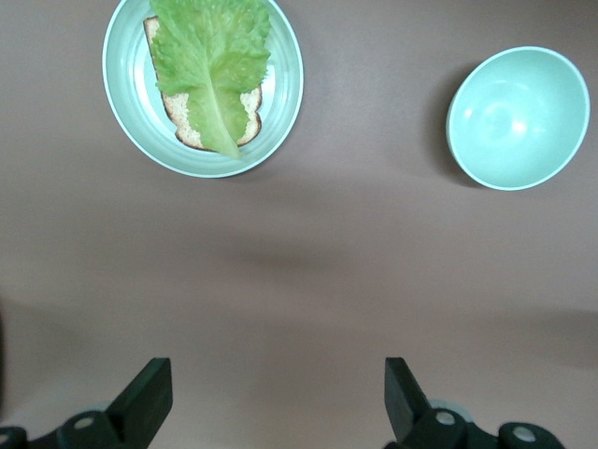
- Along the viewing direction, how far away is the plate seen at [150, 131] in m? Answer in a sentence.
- That's 0.384 metres.
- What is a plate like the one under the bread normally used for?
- Serving food
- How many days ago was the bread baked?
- Can't tell from the photo
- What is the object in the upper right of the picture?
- An empty mint-green bowl
